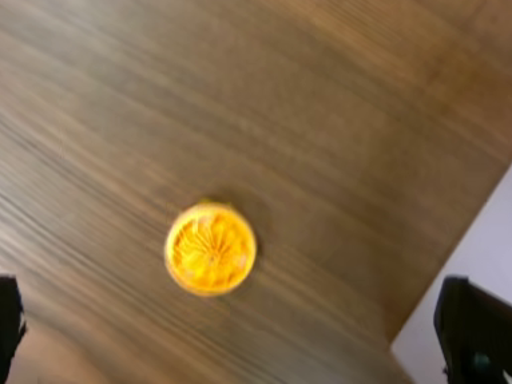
Question: Would the yellow disc located at 210,245 remain out ahead of the end effector after it moves 0.2 metres forward? Reply YES or NO.
Answer: NO

Question: Estimate the left/right move needed to align the gripper with the yellow disc located at 210,245. Report lengths in m.
Answer: left: 0.011

